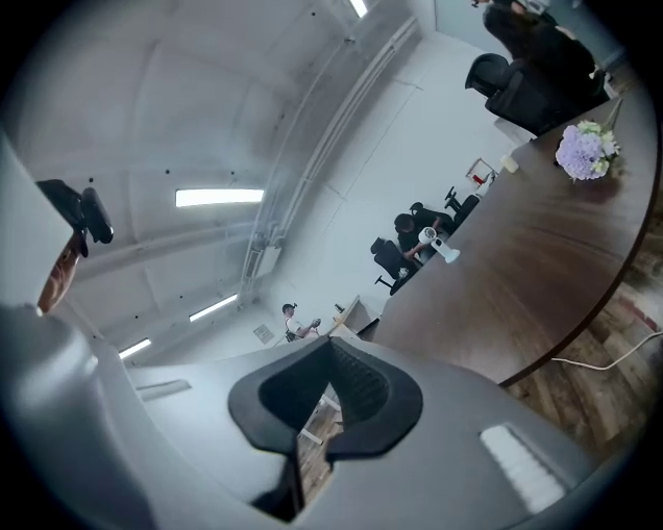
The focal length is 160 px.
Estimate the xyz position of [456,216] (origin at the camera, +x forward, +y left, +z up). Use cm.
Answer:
(190.6, -183.5, 71.0)

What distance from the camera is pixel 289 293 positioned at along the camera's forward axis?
4409 millimetres

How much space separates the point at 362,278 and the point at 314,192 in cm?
206.4

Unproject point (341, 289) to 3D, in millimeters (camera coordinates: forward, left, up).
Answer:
(3506, -222, -563)

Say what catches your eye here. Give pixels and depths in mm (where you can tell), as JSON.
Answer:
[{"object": "desk", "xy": [518, 281]}, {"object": "flowers", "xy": [584, 149]}, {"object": "fan", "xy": [443, 247], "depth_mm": 582}]

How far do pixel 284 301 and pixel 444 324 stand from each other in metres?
4.728

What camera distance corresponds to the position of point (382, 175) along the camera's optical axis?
2.410 metres

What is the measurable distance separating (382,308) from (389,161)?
2797 mm

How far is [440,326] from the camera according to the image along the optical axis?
0.382 m

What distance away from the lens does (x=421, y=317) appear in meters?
0.515

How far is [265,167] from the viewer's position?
2667mm

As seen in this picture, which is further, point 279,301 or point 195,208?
point 279,301

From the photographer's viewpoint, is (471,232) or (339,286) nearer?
(471,232)

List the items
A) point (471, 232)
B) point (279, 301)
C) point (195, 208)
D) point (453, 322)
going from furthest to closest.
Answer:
point (279, 301) > point (195, 208) > point (471, 232) > point (453, 322)

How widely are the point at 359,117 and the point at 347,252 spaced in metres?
2.642

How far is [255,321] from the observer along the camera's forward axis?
4686 mm

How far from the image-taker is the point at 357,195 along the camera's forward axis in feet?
8.939

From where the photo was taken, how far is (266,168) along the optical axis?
2.697 meters
